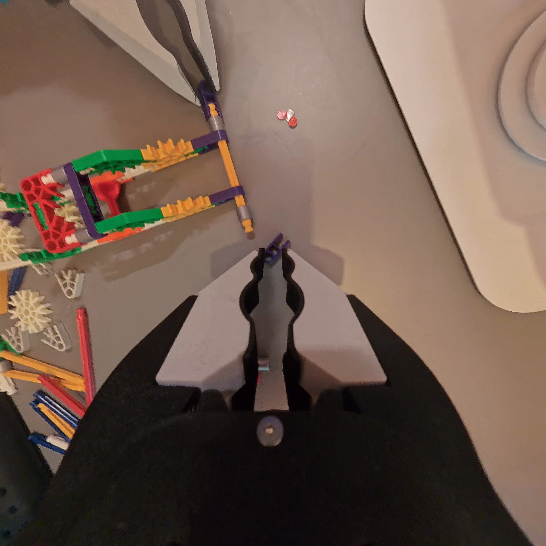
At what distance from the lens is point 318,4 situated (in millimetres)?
140

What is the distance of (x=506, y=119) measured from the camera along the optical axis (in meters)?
0.128

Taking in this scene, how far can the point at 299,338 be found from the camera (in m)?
0.076

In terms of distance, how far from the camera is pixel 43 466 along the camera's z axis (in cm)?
22.4

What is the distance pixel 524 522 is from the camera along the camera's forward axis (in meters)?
0.165

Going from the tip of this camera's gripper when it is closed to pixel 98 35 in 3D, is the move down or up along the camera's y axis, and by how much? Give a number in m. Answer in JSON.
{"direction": "up", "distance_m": 0.153}

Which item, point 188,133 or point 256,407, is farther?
point 256,407

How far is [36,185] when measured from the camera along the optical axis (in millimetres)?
141

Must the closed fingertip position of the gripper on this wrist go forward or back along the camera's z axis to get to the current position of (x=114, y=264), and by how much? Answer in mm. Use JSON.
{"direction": "forward", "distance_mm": 34}

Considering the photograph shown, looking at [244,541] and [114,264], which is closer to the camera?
[244,541]

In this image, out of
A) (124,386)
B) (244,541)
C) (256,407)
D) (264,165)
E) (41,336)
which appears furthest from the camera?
(41,336)

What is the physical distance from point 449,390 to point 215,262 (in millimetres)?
191

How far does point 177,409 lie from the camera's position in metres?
0.057

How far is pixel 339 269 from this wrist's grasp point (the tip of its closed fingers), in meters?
0.049

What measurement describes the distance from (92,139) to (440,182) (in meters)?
0.247

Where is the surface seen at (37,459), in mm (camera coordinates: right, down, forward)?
(-228, 180, 222)

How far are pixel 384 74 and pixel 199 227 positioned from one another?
15.5 cm

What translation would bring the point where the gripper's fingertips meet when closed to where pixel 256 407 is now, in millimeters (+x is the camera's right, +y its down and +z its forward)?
(-14, 123, 33)

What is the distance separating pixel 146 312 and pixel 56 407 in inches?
5.24

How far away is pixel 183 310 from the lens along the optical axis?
8.6cm

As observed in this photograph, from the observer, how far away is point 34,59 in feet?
0.559

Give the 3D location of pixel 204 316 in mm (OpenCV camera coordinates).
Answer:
(-25, 16, 83)

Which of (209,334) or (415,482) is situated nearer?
(415,482)

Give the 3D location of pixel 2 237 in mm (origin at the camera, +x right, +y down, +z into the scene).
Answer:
(-226, -30, 192)

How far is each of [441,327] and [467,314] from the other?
0.059 ft

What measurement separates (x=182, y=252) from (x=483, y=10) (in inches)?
9.12

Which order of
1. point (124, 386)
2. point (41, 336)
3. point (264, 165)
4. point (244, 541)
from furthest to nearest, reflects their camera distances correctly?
1. point (41, 336)
2. point (264, 165)
3. point (124, 386)
4. point (244, 541)
